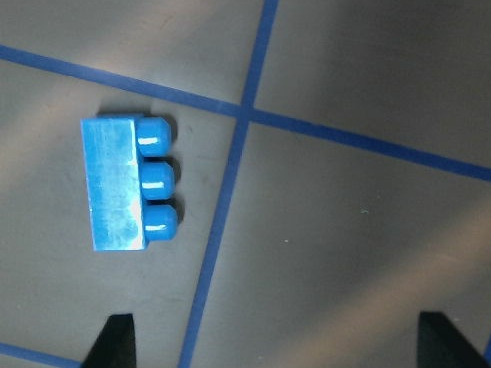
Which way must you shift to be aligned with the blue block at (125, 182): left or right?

left

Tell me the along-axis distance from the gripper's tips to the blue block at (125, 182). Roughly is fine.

16 cm

